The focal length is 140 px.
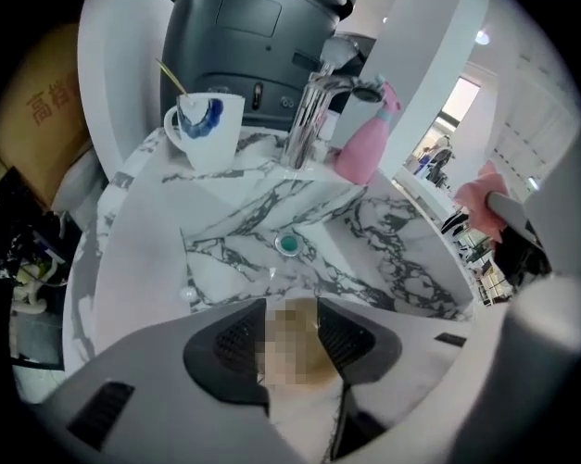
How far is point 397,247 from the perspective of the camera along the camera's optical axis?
26.5 centimetres

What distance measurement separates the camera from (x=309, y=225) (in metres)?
0.342

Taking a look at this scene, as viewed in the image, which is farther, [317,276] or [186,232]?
[317,276]

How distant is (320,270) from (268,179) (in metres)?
0.197

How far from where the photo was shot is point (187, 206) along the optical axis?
173mm

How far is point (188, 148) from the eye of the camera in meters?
0.128

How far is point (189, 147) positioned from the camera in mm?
126

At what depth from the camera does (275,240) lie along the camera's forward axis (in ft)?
0.950

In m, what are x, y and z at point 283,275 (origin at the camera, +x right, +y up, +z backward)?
(-0.014, -0.079, -0.248)

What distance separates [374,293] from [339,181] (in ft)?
0.829

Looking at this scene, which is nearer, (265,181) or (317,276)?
(265,181)

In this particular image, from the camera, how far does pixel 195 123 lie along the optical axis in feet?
0.339

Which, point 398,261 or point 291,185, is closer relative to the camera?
point 291,185

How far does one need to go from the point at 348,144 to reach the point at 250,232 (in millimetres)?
268

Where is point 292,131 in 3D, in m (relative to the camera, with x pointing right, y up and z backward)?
(0.003, 0.152, -0.186)

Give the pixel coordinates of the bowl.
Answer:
(303,362)

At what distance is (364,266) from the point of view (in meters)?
0.310

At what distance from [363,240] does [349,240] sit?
1.51 inches
